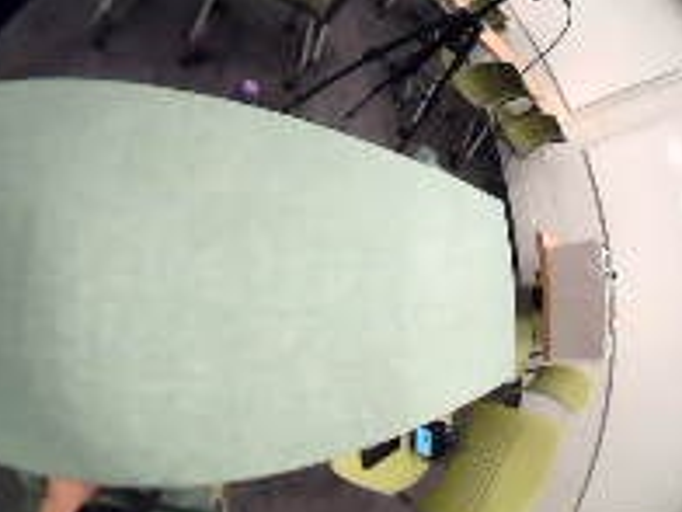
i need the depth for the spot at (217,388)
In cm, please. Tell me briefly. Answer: Approximately 23.1 cm.
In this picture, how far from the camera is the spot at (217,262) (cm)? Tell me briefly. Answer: Somewhere near 25.4 cm.
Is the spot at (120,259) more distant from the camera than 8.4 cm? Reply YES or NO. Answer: YES
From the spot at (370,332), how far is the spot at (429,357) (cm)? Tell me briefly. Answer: Around 13.9 cm, point to point.
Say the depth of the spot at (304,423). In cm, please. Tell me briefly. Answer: Maybe 27.8 cm.
